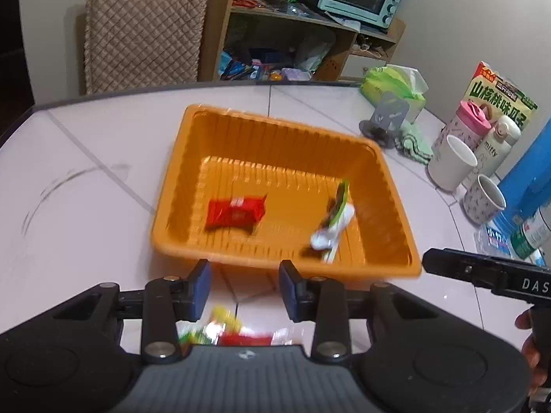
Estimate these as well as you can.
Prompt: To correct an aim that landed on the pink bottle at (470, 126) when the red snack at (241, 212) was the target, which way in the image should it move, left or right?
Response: Left

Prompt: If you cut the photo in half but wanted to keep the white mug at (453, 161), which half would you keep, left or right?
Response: Right

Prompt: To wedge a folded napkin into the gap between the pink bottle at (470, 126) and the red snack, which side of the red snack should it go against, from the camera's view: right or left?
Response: Right

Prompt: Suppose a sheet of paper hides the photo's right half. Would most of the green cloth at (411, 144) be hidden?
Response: Yes

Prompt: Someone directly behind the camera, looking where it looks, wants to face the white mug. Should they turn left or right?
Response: Right

